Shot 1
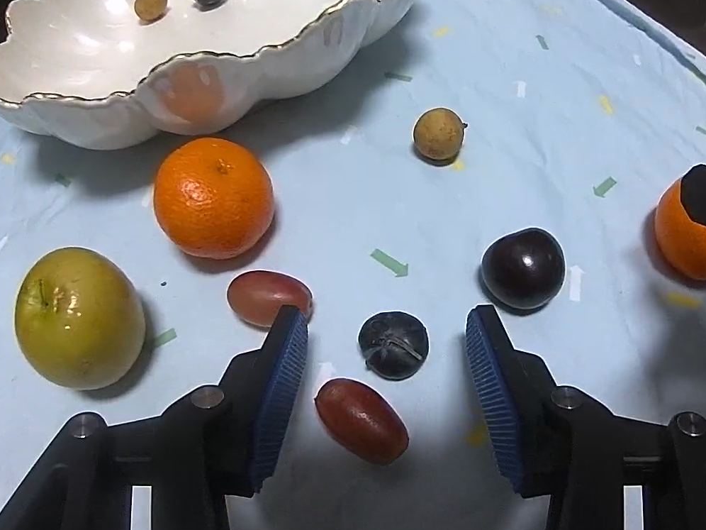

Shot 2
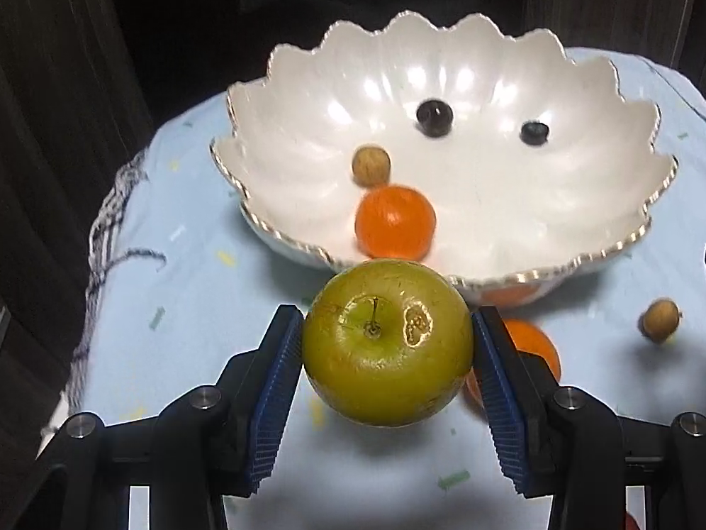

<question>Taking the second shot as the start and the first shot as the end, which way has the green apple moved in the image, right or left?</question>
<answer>left</answer>
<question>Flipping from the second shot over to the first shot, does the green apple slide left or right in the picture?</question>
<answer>left</answer>
